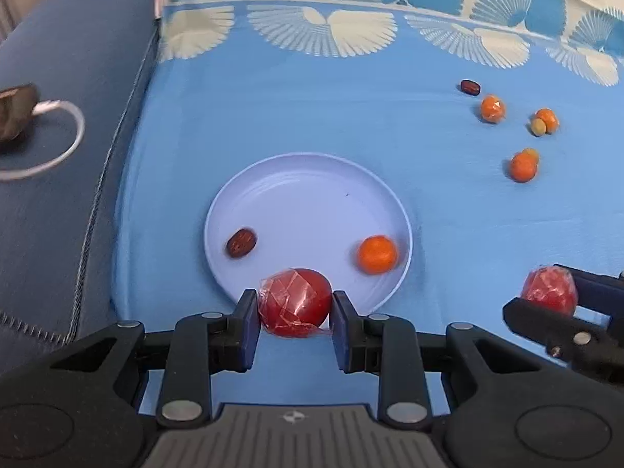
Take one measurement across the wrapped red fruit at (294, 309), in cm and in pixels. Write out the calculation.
Actual size: about 2.7 cm
Endpoints: (294, 269), (294, 338)
Apparent size = 338 - 269 = 69 px
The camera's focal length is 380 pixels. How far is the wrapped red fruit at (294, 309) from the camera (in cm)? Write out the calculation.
Depth = focal length * actual size / apparent size = 380 * 2.7 / 69 = 14.9 cm
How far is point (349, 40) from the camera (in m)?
0.619
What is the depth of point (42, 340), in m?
0.224
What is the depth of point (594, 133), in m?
0.512
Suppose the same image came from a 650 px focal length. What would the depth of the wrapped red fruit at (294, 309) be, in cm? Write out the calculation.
Depth = focal length * actual size / apparent size = 650 * 2.7 / 69 = 25.4 cm
